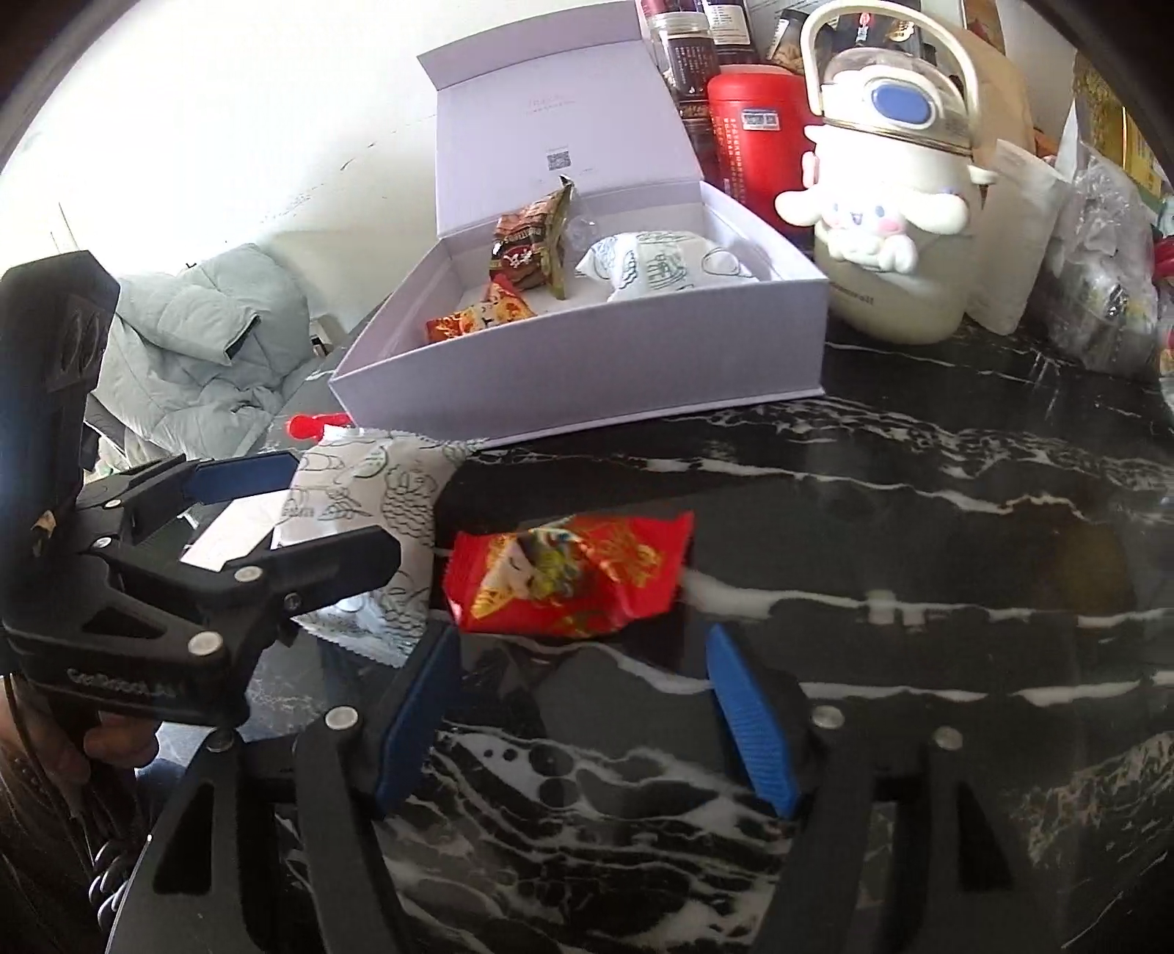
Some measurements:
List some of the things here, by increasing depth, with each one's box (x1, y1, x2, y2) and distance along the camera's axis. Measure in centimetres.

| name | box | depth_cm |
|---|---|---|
| red snack packet | [443, 513, 693, 638] | 12.8 |
| lavender gift box | [331, 0, 828, 446] | 15.1 |
| red snack packet | [426, 273, 536, 343] | 25.1 |
| brown snack packet | [489, 177, 574, 299] | 27.8 |
| clear plastic bag | [563, 214, 602, 263] | 29.8 |

